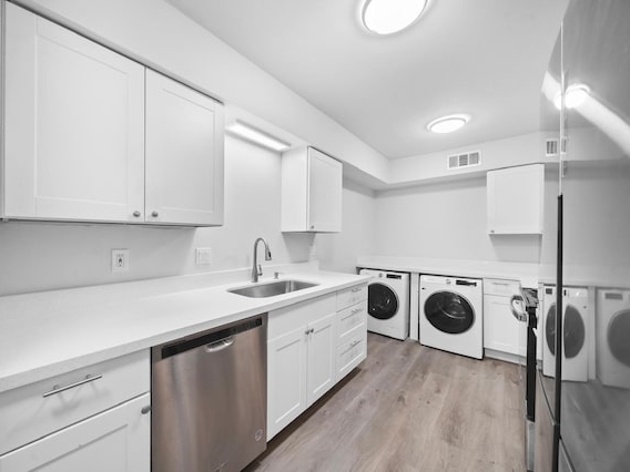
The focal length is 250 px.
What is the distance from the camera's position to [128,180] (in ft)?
3.76

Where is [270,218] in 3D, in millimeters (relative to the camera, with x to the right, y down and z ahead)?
(-436, -163, 2363)

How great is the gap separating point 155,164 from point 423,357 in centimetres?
305

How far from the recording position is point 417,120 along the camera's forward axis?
2741mm

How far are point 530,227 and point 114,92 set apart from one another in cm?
388

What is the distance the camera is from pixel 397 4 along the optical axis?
136cm

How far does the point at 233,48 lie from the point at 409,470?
2.82m

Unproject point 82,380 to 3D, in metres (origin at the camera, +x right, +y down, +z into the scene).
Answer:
(-0.75, 0.46, 0.77)

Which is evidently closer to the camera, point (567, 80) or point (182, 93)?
point (567, 80)

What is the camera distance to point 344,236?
3607 millimetres

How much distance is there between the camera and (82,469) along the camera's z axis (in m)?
0.77

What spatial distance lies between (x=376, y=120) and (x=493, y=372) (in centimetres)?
278

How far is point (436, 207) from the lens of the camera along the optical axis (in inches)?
156

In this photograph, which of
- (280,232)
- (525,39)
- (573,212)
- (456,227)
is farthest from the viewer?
(456,227)

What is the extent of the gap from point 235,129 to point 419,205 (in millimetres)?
3141

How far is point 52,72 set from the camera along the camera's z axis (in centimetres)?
94

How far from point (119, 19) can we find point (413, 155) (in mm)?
3541

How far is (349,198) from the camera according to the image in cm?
376

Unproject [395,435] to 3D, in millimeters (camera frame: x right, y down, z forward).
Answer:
(513, 1304, 1695)

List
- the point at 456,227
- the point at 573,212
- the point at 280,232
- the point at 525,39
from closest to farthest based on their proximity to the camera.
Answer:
the point at 573,212 → the point at 525,39 → the point at 280,232 → the point at 456,227

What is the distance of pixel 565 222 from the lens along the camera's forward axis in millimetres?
724

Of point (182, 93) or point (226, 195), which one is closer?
point (182, 93)

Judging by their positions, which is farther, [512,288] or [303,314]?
[512,288]
